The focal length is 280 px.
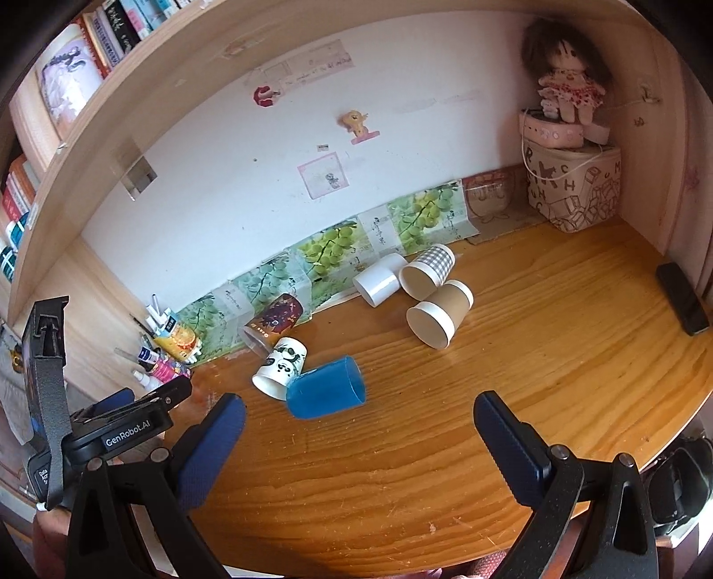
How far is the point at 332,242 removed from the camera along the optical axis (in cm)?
54.0

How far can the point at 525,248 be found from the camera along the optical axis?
43.2 cm

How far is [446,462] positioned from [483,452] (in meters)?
0.045

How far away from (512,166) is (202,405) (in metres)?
0.822

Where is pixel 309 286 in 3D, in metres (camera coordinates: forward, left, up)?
(0.594, 0.112, 0.063)

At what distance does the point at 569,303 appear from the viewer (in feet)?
1.093

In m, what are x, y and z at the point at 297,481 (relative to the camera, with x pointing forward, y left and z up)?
(0.329, 0.089, -0.233)

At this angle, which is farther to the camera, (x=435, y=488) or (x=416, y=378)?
(x=416, y=378)

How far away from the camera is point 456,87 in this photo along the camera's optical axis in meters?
0.332

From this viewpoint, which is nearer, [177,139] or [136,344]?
[177,139]

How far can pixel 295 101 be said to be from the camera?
0.332 meters

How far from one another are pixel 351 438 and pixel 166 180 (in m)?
0.547

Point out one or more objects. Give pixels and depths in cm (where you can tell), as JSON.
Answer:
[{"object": "doll", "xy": [570, 83]}, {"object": "blue cup", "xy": [328, 388], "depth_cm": 34.9}, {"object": "panda cup", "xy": [281, 365], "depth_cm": 39.9}]

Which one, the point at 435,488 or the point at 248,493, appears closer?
the point at 435,488

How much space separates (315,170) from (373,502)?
511 mm

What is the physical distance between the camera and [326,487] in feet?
1.017

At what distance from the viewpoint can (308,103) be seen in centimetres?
33.9

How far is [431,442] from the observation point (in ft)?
0.999
